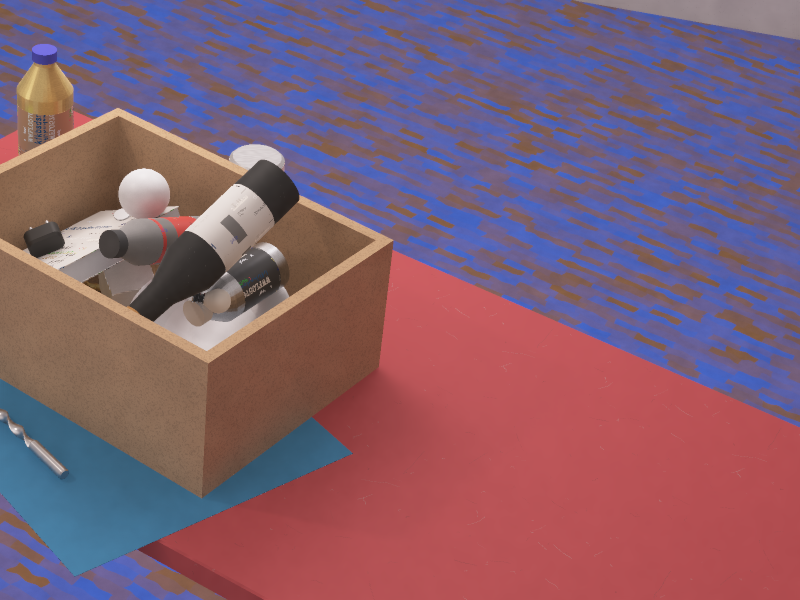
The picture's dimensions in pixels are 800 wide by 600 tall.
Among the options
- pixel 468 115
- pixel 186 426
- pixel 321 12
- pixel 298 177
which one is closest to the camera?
pixel 186 426

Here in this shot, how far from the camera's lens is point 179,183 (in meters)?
2.016

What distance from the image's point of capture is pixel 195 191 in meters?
2.006

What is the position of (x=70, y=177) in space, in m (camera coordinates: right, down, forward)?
(-0.377, -0.140, 2.004)

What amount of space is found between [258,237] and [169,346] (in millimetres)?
188

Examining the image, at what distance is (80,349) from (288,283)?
29.2 centimetres

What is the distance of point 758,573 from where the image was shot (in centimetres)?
175.1

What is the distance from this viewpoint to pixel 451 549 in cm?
173.4

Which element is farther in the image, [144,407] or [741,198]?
[741,198]

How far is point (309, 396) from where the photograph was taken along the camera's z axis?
185.9cm

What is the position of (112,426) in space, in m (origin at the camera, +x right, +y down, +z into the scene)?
(-0.295, 0.130, 1.797)

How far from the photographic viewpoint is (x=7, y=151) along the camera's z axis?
7.440 feet

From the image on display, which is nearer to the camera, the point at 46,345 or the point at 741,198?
the point at 46,345

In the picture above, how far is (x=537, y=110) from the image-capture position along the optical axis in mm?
4476

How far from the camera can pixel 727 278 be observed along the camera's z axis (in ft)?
12.846

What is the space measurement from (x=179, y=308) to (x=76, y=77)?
101.08 inches

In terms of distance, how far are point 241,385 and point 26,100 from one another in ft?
1.969
